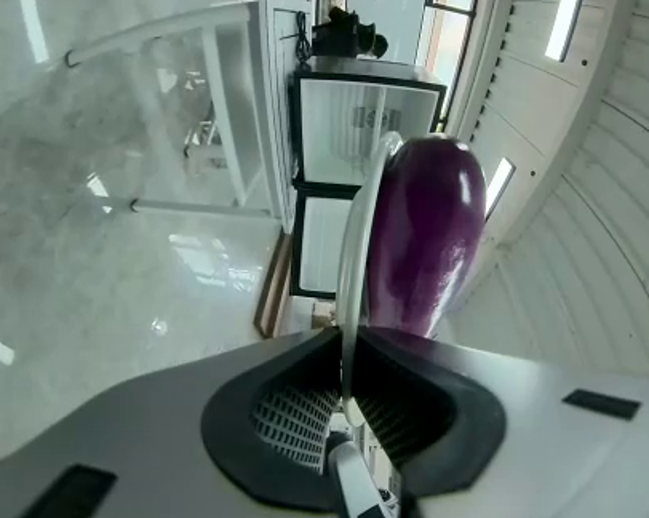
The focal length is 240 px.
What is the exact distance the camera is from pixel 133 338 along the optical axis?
1.103 meters

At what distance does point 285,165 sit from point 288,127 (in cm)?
13.3

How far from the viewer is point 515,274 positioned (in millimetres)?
2317

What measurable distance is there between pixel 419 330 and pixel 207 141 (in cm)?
170.5

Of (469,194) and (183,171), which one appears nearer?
(469,194)

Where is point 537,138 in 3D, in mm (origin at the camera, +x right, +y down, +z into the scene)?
(2200, -1143, 1740)

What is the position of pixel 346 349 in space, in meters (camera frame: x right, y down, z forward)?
(0.009, 0.040, 0.105)

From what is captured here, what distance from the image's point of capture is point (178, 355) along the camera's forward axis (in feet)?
4.972

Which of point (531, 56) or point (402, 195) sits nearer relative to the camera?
point (402, 195)

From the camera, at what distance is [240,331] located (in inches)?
102.59

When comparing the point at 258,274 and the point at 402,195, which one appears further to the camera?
the point at 258,274

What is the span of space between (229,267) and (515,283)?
301.6cm

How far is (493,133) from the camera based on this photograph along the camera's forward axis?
99.93 inches

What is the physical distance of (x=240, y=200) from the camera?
0.964 metres

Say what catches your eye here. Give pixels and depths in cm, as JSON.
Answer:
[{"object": "eggplant", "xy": [426, 226], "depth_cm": 9.5}]

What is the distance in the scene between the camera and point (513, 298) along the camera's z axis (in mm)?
2325

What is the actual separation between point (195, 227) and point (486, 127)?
3747 millimetres

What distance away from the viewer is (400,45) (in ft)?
6.772
